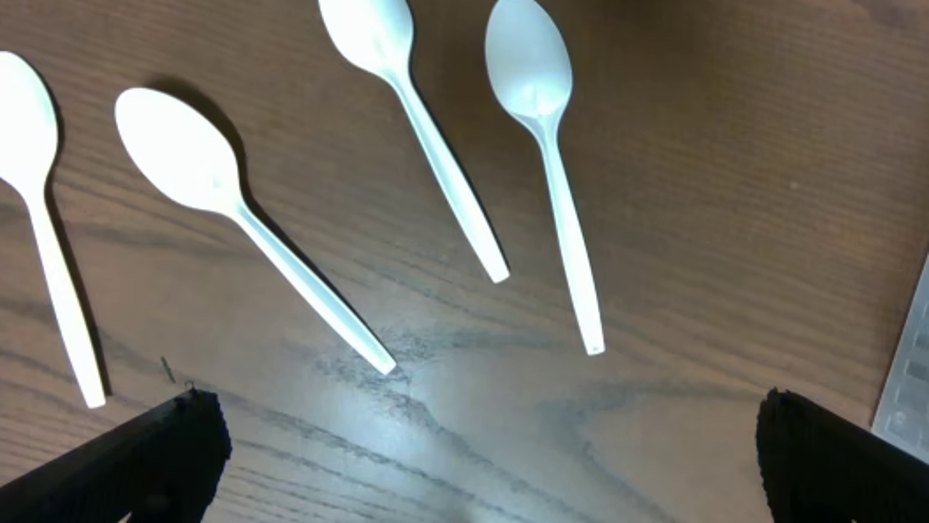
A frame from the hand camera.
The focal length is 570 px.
To face the white utensil at pixel column 365, row 9 head-on, the hand should translate 2 inches left and 2 inches up.
Relative to the gripper, the white plastic spoon at pixel column 176, row 147 is on the left.
